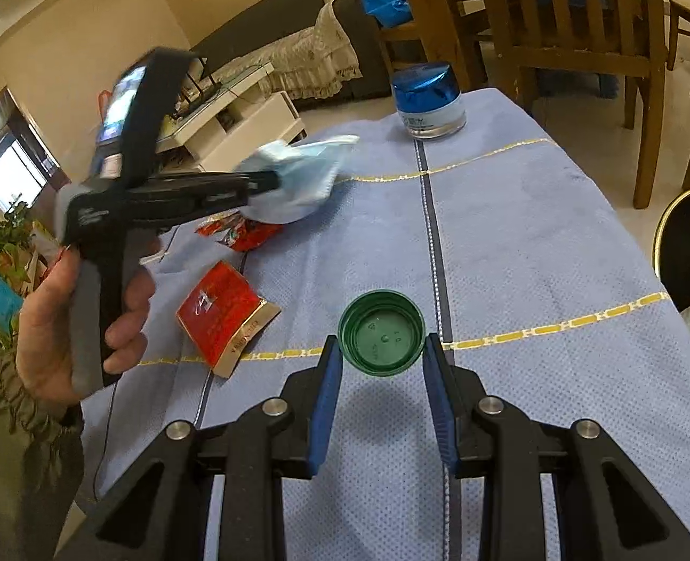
Which sits in front relative to the camera, the spot at [636, 362] or the spot at [295, 281]? Answer: spot at [636, 362]
Which sits in front relative to the camera, the spot at [363, 251] or the spot at [250, 277]? Answer: spot at [363, 251]
Which sits in front relative to the camera, the spot at [370, 269] or the spot at [376, 111]? Answer: spot at [370, 269]
Distance, the spot at [544, 93] to the spot at [636, 362] in inches? Round it. Digits only. Answer: 55
